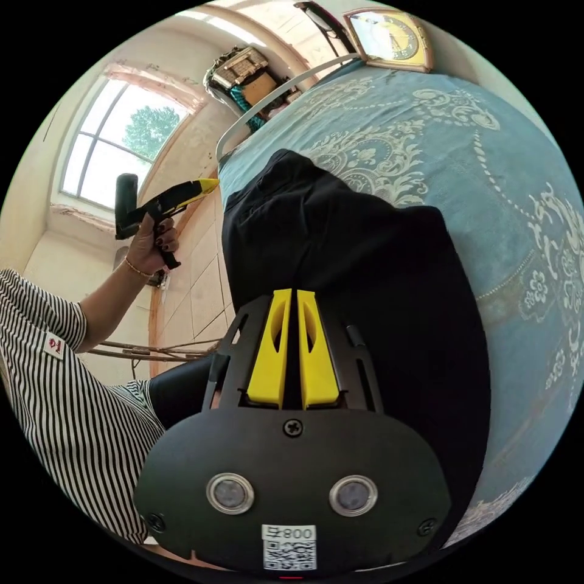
<question>Figure out whether the point at (195, 318) or the point at (374, 300) is nearer the camera.</question>
<answer>point at (374, 300)</answer>
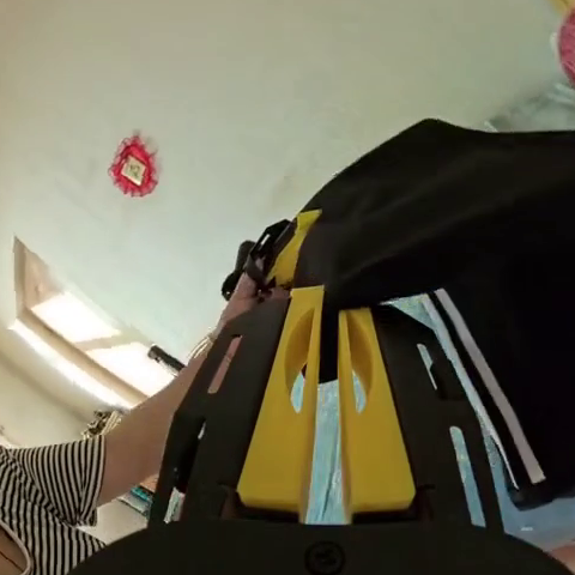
<question>Figure out whether the point at (365, 490) or the point at (479, 574) is nearer the camera.</question>
<answer>point at (479, 574)</answer>
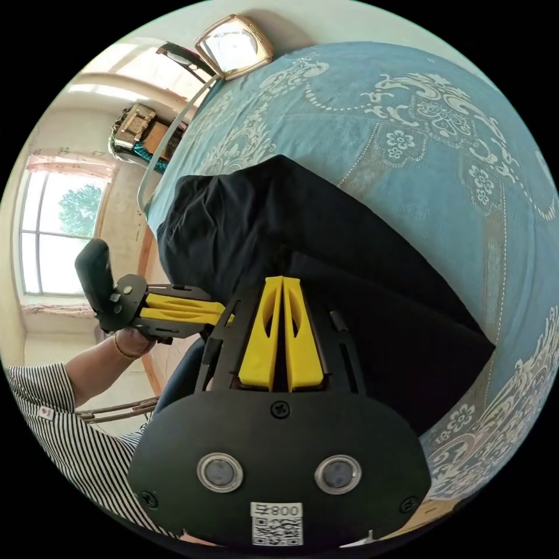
<question>Figure out whether the point at (207, 161) or the point at (391, 218) is nearer the camera.</question>
<answer>point at (391, 218)</answer>
